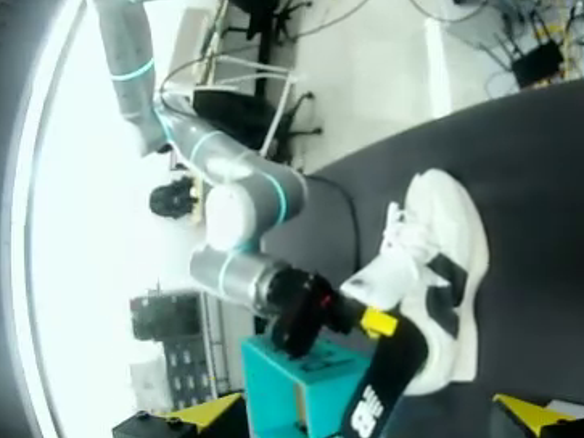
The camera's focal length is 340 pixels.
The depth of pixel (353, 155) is 66.0 cm.
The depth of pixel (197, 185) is 286.1 cm.
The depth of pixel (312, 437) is 46.5 cm.
